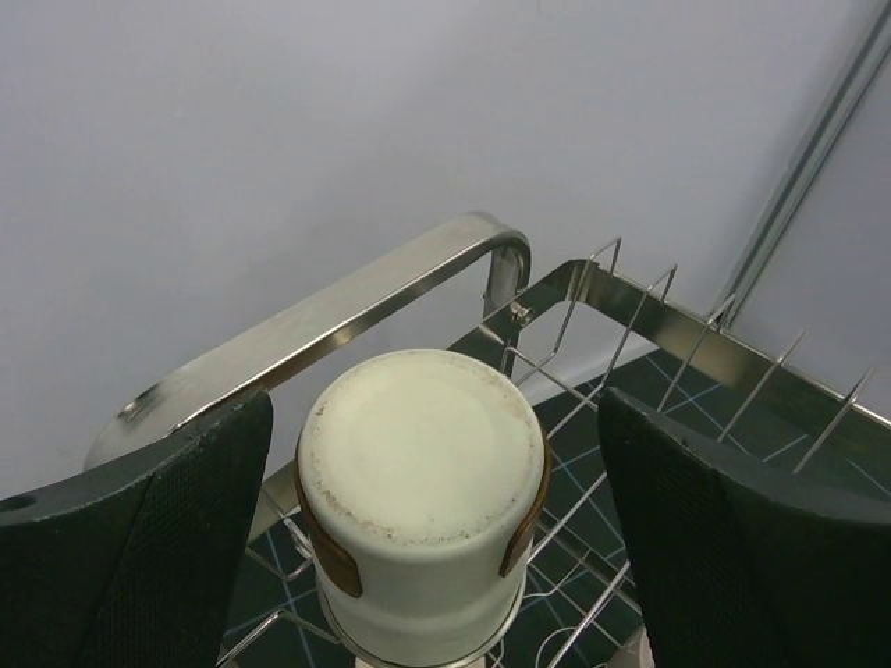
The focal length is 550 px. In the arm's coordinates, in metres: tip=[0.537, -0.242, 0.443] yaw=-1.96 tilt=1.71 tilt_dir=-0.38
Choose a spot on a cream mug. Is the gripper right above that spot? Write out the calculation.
Cream mug: at (422, 472)
Where the gripper would land: (434, 403)
Gap right in the picture ≈ -0.003 m
Gap up in the picture ≈ -0.023 m
Picture right, in the arm's axes = (cos(yaw), sin(yaw)) = (cos(-1.96), sin(-1.96)) = (-0.379, -0.925)
Picture up, in the arm's axes = (-sin(yaw), cos(yaw)) = (0.925, -0.379)
Move = gap right × picture right + gap up × picture up = -0.003 × (-0.379, -0.925) + (-0.023) × (0.925, -0.379) = (-0.020, 0.011) m
Target = tip + move = (0.537, -0.242) + (-0.020, 0.011) = (0.517, -0.231) m
Distance to move = √((-0.020)² + 0.011²) = 0.023 m
Lined up (within 0.02 m)? 0.023 ≥ 0.02, so no
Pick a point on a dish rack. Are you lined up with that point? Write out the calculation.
Dish rack: at (273, 351)
Where the gripper would land: (434, 403)
Gap right in the picture ≈ -0.051 m
Gap up in the picture ≈ 0.026 m
Picture right, in the arm's axes = (cos(yaw), sin(yaw)) = (cos(-1.96), sin(-1.96)) = (-0.379, -0.925)
Picture up, in the arm's axes = (-sin(yaw), cos(yaw)) = (0.925, -0.379)
Move = gap right × picture right + gap up × picture up = -0.051 × (-0.379, -0.925) + 0.026 × (0.925, -0.379) = (0.043, 0.037) m
Target = tip + move = (0.537, -0.242) + (0.043, 0.037) = (0.580, -0.205) m
Distance to move = √(0.043² + 0.037²) = 0.057 m
Lined up (within 0.02 m)? 0.057 ≥ 0.02, so no
